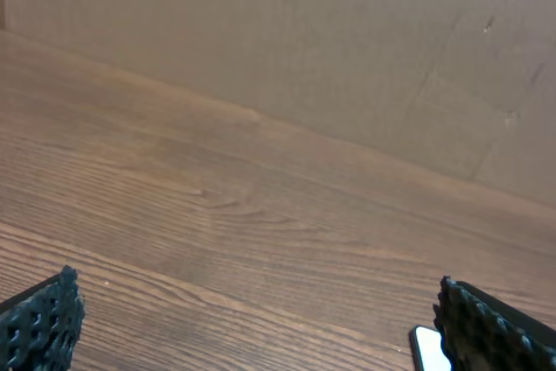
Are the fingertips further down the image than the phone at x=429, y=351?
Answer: no
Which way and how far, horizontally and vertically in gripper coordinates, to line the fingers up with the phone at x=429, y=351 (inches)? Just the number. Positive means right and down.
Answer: +5.2, +7.6
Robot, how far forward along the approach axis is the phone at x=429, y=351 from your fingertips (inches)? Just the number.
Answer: 5.1
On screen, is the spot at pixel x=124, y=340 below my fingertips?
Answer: yes
